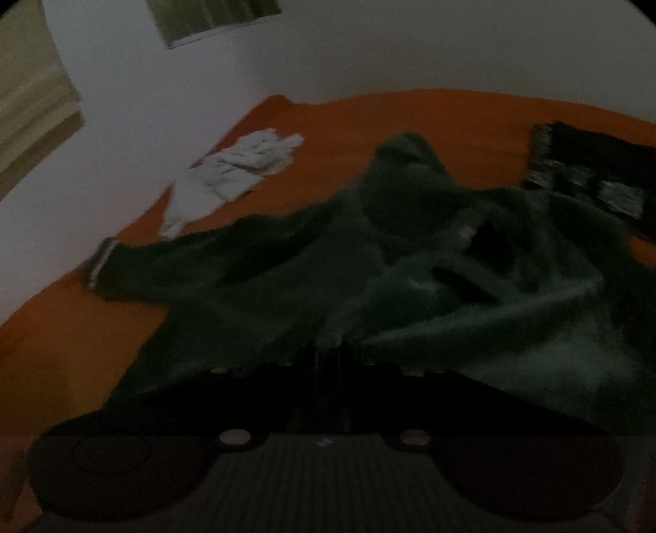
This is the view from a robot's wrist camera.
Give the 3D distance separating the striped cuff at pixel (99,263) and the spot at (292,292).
557 mm.
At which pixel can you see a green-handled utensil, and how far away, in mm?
I'd need a view that shows the green-handled utensil, and this one doesn't.
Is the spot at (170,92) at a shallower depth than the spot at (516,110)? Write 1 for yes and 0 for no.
0
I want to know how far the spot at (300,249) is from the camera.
323 mm.
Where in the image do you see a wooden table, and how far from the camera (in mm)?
No wooden table in view, so I can't say.
